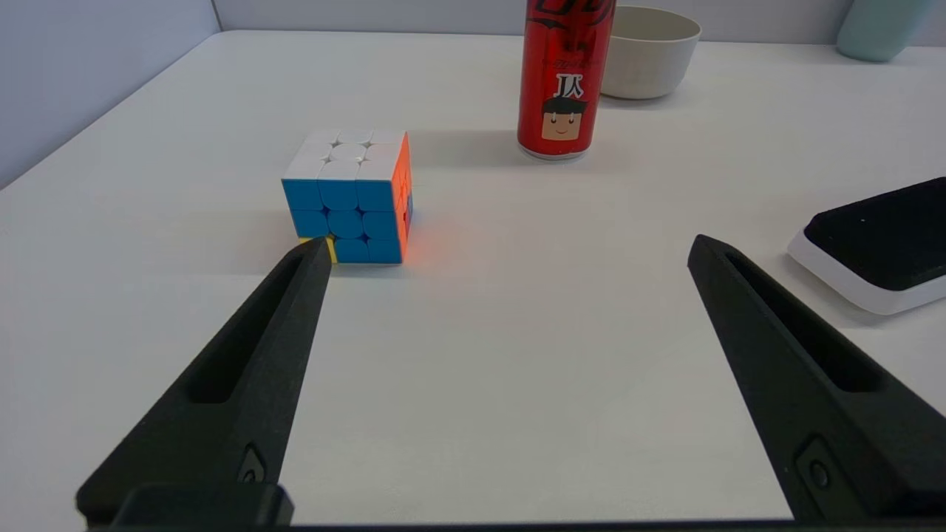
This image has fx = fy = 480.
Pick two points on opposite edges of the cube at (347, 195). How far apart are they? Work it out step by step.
Physical size: about 7.4 cm
Opposite edges: (347, 129), (347, 261)
Apparent size = 261 - 129 = 132 px
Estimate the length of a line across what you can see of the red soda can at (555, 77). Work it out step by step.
Physical size: about 5.4 cm
Opposite edges: (522, 75), (600, 81)
Apparent size = sqrt((600 - 522)^2 + (81 - 75)^2) = 78 px
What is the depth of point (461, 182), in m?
0.336
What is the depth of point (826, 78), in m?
0.498
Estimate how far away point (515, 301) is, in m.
0.250
